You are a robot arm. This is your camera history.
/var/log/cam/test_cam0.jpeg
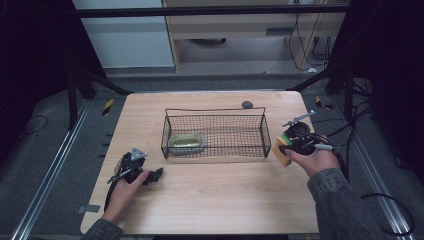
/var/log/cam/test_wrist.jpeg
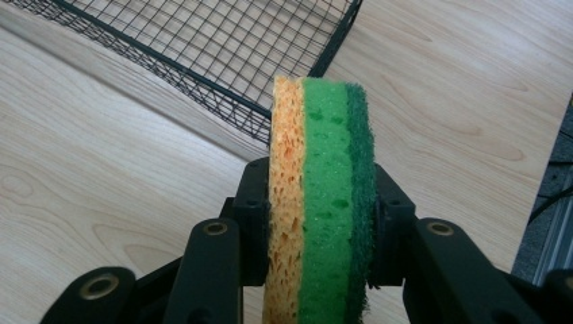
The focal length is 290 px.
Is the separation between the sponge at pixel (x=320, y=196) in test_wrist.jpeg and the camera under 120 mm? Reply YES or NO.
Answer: YES
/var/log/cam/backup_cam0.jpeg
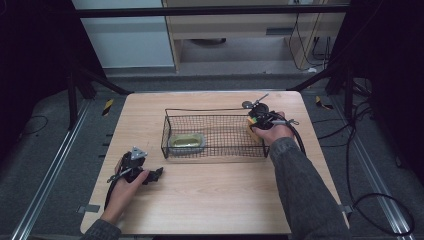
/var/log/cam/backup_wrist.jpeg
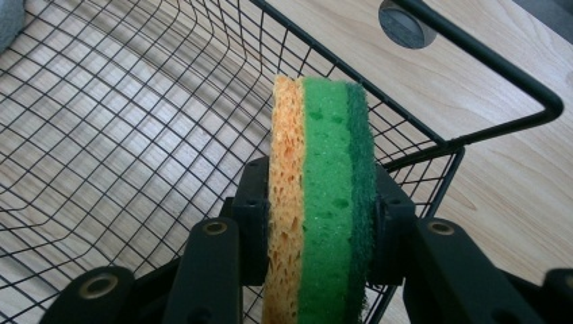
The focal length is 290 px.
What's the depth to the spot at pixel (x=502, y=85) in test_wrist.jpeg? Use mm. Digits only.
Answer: 263
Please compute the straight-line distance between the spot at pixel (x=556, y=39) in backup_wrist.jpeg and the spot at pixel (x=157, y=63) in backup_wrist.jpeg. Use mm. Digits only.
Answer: 318
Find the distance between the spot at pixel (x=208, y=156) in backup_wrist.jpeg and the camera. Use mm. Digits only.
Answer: 177
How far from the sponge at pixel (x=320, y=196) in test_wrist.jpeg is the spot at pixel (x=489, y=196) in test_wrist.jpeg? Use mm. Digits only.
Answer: 231
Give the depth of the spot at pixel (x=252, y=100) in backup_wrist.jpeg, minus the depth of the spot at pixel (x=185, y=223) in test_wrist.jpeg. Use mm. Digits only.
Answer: -30
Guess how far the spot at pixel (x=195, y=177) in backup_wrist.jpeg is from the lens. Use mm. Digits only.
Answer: 173
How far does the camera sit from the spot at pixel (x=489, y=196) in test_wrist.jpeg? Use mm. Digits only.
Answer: 240
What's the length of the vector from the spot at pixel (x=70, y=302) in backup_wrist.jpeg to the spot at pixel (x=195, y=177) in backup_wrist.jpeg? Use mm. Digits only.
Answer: 122
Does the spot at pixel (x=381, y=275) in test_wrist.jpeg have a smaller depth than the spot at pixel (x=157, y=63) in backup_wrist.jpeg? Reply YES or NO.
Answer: YES
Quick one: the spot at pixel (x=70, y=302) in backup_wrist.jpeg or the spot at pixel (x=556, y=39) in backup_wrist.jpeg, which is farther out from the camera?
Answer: spot at pixel (x=556, y=39) in backup_wrist.jpeg
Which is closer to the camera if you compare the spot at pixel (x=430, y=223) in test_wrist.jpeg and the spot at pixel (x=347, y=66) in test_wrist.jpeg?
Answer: spot at pixel (x=430, y=223) in test_wrist.jpeg
